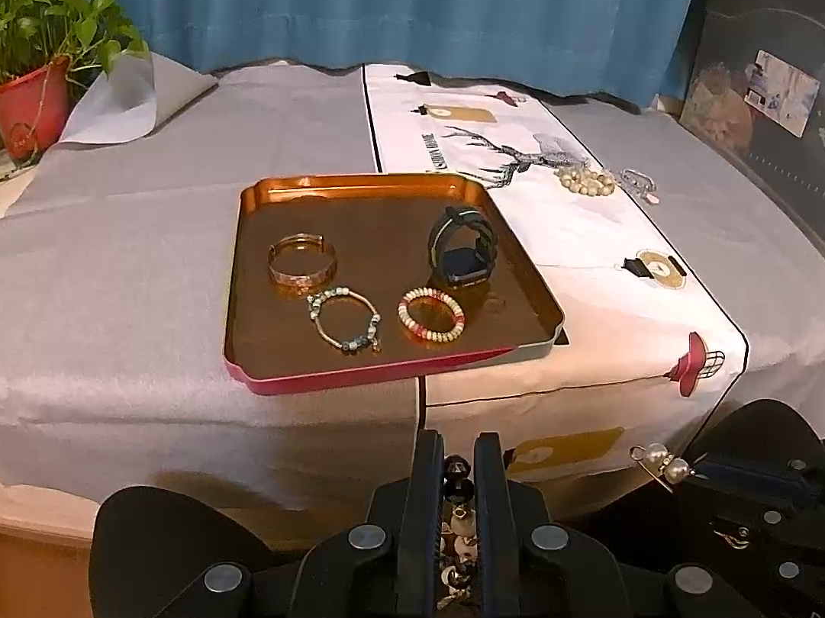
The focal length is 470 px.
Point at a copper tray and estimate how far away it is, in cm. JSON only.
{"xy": [280, 374], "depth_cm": 30.4}
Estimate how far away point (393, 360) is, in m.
0.328
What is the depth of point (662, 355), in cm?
37.6
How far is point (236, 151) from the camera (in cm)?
50.9
